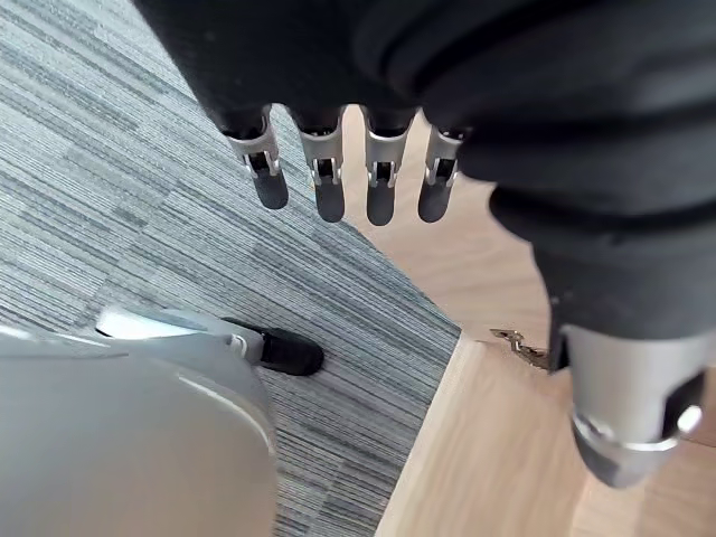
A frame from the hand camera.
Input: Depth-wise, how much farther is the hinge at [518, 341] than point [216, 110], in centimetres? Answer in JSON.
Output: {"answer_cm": 45.5}
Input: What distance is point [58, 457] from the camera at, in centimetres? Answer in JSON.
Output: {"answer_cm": 8.6}
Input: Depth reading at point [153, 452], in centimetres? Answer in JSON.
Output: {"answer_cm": 10.8}
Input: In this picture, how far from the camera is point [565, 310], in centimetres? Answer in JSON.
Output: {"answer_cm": 5.4}
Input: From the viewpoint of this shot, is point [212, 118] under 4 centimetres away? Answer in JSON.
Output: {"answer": false}
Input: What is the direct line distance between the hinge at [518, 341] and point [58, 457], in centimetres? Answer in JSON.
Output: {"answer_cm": 55.5}
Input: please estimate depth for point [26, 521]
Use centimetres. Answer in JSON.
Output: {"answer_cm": 7.3}
